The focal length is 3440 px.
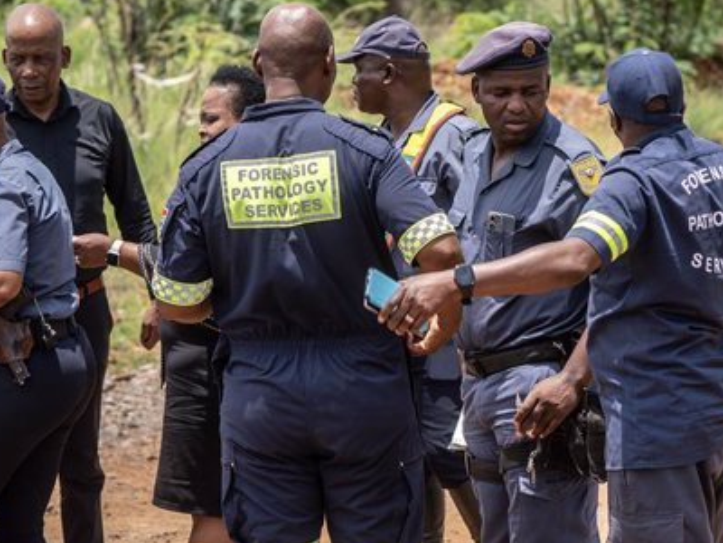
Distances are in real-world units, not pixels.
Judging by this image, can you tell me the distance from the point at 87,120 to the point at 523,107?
2.80m

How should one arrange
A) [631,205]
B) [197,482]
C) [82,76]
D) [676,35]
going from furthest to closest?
[676,35]
[82,76]
[197,482]
[631,205]

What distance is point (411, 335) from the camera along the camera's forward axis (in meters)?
7.72

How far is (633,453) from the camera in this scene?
26.9 feet

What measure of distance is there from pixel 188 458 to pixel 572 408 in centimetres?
202

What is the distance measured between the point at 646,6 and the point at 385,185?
2661 centimetres

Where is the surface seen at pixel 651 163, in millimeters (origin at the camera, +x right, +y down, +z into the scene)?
(689, -255, 8166)

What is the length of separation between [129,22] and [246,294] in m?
20.6

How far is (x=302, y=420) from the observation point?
26.5 ft

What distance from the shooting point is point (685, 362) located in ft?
27.0

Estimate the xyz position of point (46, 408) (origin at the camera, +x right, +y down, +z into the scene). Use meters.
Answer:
(-0.89, 0.38, 9.70)

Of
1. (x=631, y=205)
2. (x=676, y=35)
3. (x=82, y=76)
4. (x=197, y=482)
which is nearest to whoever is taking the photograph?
(x=631, y=205)

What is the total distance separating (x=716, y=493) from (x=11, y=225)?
2.11 m

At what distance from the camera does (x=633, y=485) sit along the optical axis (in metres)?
8.22

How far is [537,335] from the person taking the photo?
941cm

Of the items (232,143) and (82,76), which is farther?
(82,76)

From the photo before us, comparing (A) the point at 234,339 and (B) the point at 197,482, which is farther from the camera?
(B) the point at 197,482

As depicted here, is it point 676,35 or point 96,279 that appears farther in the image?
point 676,35

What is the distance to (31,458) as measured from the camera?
33.0 feet

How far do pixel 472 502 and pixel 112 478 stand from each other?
566 centimetres

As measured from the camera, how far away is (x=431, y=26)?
134 feet

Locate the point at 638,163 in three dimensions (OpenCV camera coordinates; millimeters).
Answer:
(658, -255, 8159)

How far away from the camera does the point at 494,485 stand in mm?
9661
